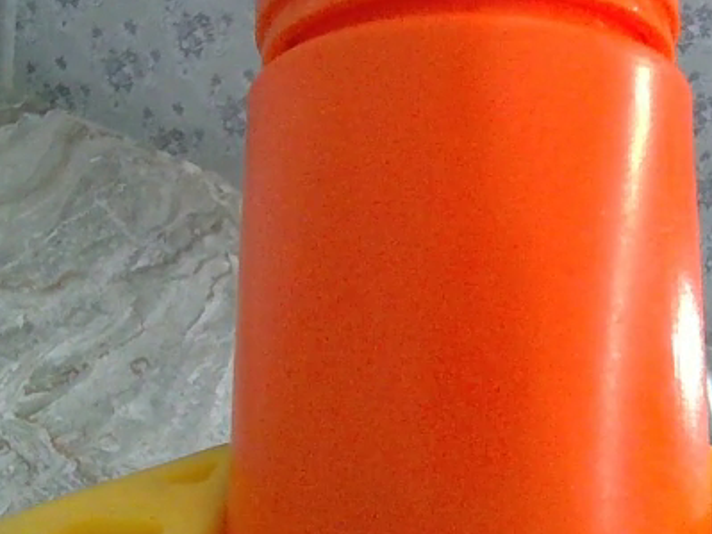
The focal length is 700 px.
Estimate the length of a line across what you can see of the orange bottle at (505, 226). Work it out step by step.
Actual span ≈ 4.5 cm
Edge pixels: (245, 226), (696, 226)
Span in pixels = 696 - 245 = 451 px
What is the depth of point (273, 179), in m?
0.07
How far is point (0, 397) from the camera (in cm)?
42.3
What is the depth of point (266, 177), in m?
0.07
